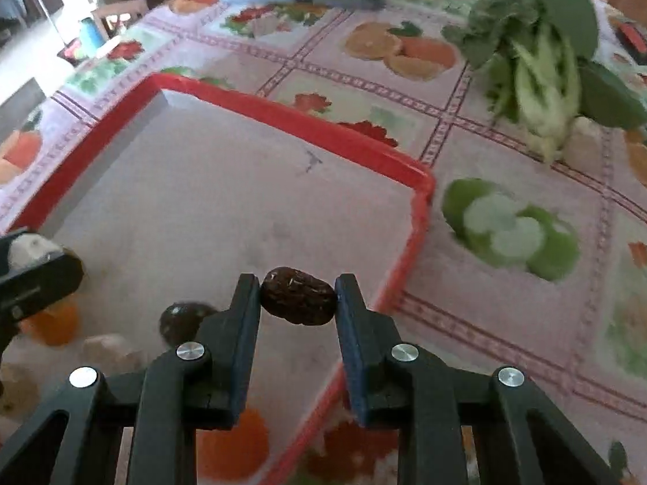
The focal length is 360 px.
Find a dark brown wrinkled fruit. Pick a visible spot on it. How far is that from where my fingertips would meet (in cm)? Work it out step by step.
Where the fingertips would meet: pixel (295, 291), depth ≈ 12.9 cm
Dark brown wrinkled fruit: pixel (294, 296), depth ≈ 11.3 cm
Forward = object depth − fingertip depth = 11.3 − 12.9 = -1.6 cm
Right of the fingertips ≈ -0.1 cm
Down from the fingertips ≈ -0.3 cm
Distance = √(forward² + right² + down²) = √((-1.6)² + (-0.1)² + (-0.3)²) = 1.6 cm
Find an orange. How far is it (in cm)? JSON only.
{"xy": [226, 455], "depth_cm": 10.1}
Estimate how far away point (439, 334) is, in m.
0.141
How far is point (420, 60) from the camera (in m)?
0.242
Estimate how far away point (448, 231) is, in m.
0.167
